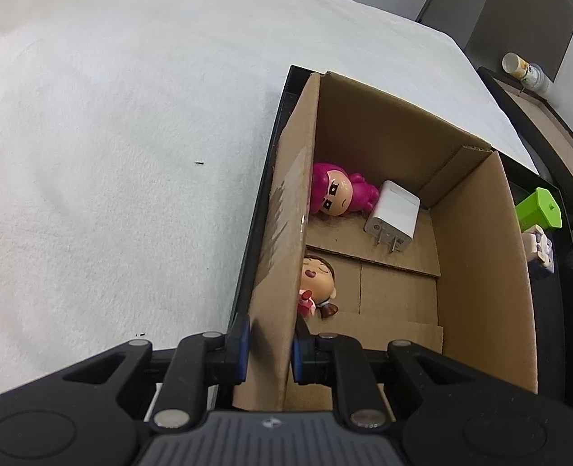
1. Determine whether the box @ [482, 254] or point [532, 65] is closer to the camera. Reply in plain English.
Comparing the box @ [482, 254] with point [532, 65], the nearer to the camera is the box @ [482, 254].
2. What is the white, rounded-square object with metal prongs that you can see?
A plug-in charger
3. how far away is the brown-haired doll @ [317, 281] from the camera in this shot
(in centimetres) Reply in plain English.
The estimated depth of the brown-haired doll @ [317, 281] from the camera is 20.2 cm.
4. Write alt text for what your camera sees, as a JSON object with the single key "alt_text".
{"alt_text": "A black gripper at the edge of an open cardboard box holding two small toy figures and a white plug-in adapter, beside a white surface."}
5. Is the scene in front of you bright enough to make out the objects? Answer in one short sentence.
Yes, the scene is well lit and the objects are easy to make out.
